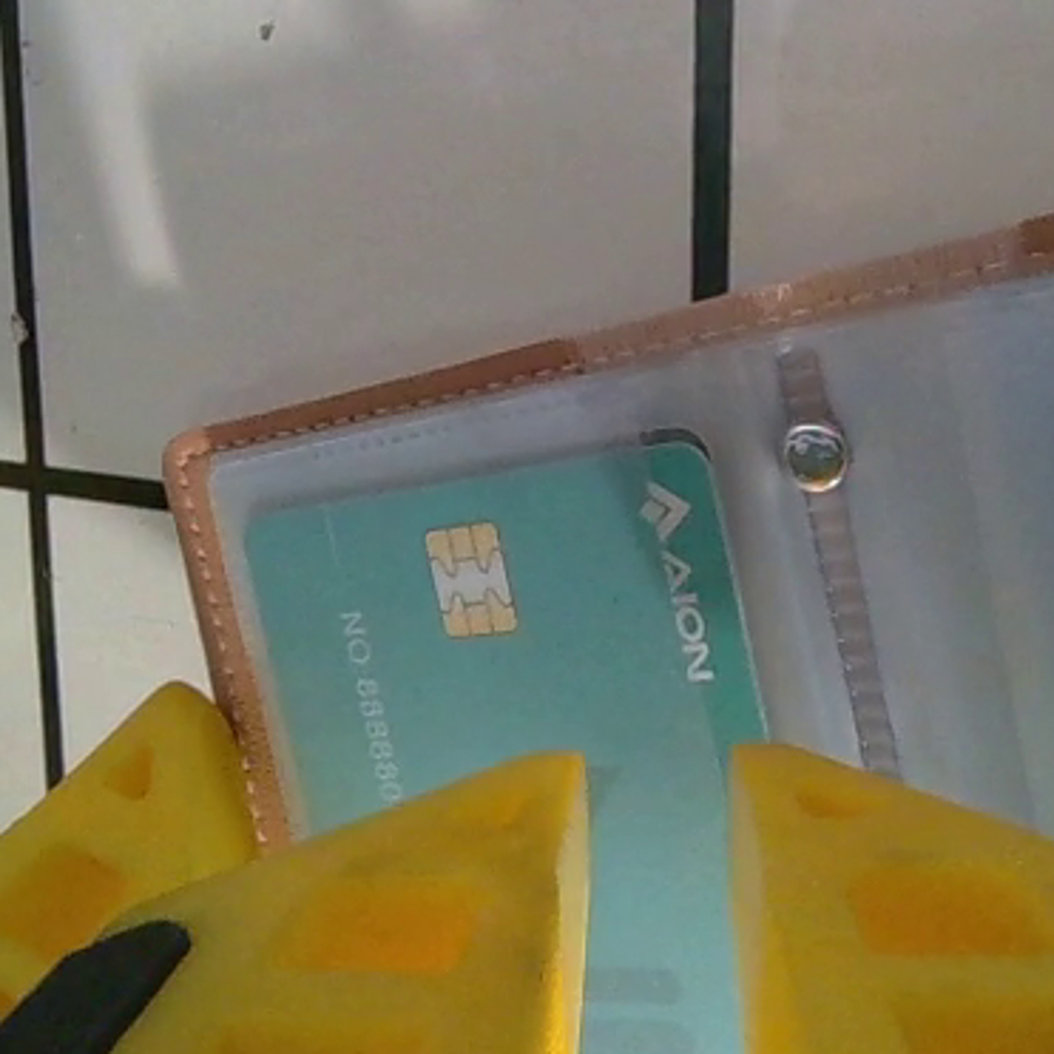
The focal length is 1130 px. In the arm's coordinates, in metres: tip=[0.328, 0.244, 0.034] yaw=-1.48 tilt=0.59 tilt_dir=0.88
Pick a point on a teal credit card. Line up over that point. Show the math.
Teal credit card: at (464, 623)
Spot straight below the gripper: (723, 744)
Error right in the picture ≈ -0.027 m
Error up in the picture ≈ 0.010 m
Picture right, in the arm's axes = (cos(yaw), sin(yaw)) = (cos(-1.48), sin(-1.48)) = (0.091, -0.996)
Picture up, in the arm's axes = (-sin(yaw), cos(yaw)) = (0.996, 0.091)
Move = error right × picture right + error up × picture up = -0.027 × (0.091, -0.996) + 0.010 × (0.996, 0.091) = (0.008, 0.028) m
Goal = tip + move = (0.328, 0.244) + (0.008, 0.028) = (0.336, 0.272) m
Distance to move = √(0.008² + 0.028²) = 0.029 m
Lined up to begin with (within 0.02 m)? 0.029 ≥ 0.02, so no
